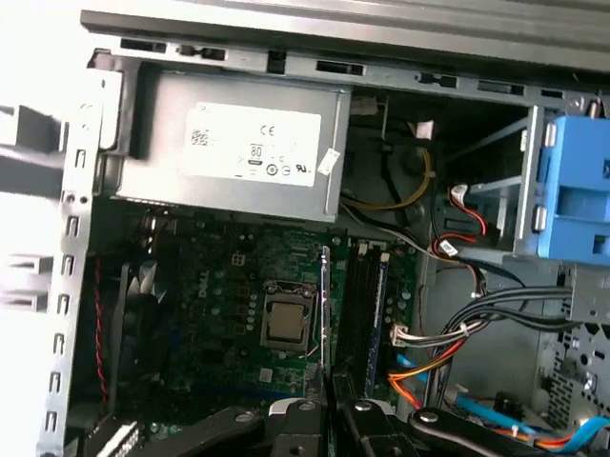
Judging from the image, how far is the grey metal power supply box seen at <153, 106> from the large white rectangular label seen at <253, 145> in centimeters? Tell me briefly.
6.3 cm or so.
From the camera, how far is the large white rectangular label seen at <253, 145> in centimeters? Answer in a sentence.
It's about 22.2 cm away.
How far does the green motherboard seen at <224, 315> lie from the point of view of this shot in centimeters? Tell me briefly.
Looks like 36.5 cm.
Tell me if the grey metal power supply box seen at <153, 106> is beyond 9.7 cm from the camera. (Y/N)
Y
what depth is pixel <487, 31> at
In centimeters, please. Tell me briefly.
Somewhere near 20.5 cm.
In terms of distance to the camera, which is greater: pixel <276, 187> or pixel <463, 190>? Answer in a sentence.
I'd go with pixel <463, 190>.
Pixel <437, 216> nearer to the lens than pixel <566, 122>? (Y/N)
N
